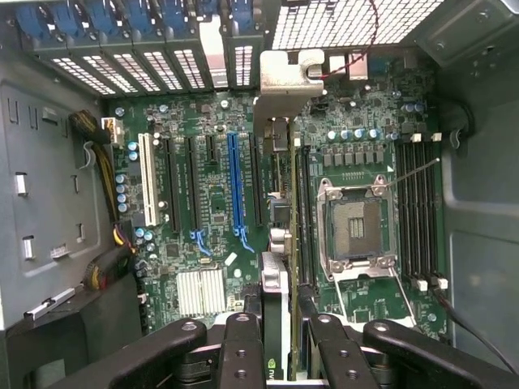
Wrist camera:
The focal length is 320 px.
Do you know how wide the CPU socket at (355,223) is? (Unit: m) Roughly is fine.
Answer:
0.08 metres
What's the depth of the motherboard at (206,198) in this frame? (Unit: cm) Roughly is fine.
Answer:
31 centimetres
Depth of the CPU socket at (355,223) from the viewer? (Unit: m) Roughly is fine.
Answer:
0.32 metres
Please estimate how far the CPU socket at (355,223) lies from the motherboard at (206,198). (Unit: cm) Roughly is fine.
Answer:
15 centimetres
